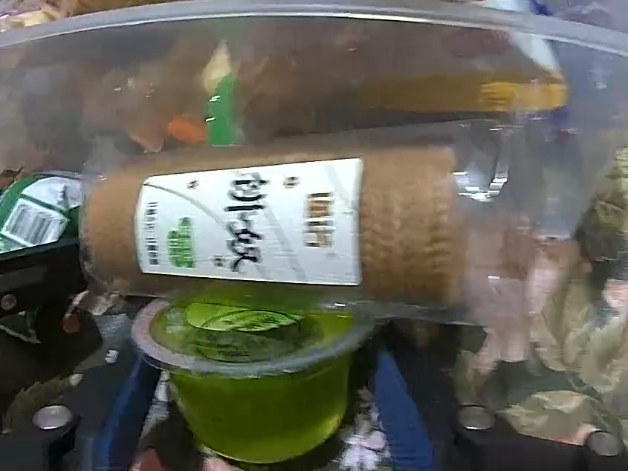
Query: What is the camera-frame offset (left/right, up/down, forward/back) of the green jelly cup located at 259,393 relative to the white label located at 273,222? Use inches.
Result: left by 0.1 inches, down by 1.4 inches, back by 0.2 inches
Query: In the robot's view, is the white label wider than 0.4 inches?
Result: yes
